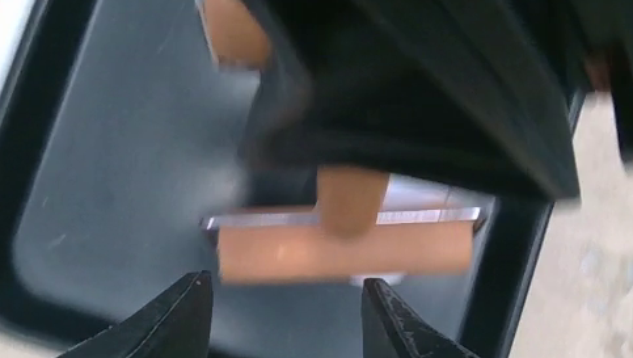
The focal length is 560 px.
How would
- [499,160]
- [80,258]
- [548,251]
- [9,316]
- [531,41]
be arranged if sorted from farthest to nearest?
1. [548,251]
2. [80,258]
3. [9,316]
4. [499,160]
5. [531,41]

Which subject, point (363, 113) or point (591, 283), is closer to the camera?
point (363, 113)

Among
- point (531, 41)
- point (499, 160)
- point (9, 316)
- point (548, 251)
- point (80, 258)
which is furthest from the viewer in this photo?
point (548, 251)

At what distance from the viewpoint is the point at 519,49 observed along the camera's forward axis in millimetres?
79

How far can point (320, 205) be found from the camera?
20.1 cm

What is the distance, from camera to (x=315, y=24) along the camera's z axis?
0.09m

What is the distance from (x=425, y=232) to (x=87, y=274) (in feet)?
0.49

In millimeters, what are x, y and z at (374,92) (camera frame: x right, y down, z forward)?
(10, -15, 101)

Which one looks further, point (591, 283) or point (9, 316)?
point (591, 283)

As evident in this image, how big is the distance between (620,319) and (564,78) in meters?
0.24

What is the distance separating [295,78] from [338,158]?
1.06 inches

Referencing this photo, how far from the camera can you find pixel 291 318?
0.26m

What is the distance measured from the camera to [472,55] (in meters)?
0.08

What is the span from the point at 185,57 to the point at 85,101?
0.05m

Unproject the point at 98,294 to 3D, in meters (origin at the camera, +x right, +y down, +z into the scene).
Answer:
(-0.097, 0.052, 0.249)

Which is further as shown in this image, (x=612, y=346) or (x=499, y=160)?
(x=612, y=346)

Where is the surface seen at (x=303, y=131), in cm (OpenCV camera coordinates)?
(-0.3, -0.9, 11.5)

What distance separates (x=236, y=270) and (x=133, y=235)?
53 millimetres

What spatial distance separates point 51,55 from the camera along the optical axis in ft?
0.80

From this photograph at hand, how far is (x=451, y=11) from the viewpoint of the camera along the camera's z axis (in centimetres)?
7.7

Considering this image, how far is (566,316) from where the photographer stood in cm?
27.7

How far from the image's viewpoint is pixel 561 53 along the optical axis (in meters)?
0.08

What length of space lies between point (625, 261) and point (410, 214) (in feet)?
0.44
